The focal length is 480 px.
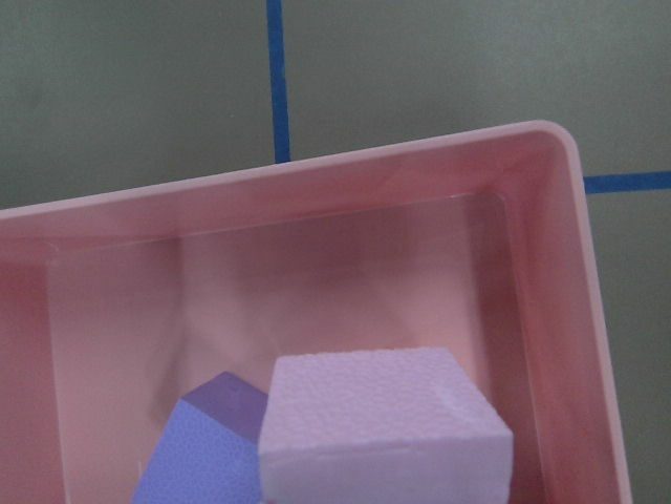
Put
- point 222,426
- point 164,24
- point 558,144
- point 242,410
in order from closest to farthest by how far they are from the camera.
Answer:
point 558,144 → point 222,426 → point 242,410 → point 164,24

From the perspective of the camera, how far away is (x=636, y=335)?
26.7 cm

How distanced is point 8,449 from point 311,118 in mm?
271

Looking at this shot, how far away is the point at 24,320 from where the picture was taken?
0.31 metres

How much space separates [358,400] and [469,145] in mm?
120

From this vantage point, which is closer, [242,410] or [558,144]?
[558,144]

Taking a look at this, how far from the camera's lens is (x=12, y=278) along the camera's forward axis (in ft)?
1.00

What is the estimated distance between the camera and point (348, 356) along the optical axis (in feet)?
0.42

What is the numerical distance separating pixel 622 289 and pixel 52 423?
36.3cm

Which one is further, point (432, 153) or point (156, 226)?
point (156, 226)

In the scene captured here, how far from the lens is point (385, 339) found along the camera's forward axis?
0.29 metres

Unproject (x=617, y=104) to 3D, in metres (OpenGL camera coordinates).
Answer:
(0.159, 0.082, -0.273)

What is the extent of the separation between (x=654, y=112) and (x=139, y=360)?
1.125 feet

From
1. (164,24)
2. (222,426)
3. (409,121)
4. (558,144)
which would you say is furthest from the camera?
(164,24)

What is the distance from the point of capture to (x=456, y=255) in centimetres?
28.3

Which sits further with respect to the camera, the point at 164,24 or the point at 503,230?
the point at 164,24

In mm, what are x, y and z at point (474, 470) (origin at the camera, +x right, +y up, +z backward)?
(28, -44, -96)

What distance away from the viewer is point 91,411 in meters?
0.32

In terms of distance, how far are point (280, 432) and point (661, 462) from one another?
26.4 cm

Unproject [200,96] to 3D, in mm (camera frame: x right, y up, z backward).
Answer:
(-88, 100, -315)

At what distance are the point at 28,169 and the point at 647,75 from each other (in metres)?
0.40

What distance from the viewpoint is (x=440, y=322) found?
0.28m

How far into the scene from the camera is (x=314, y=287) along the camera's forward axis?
29.7 cm
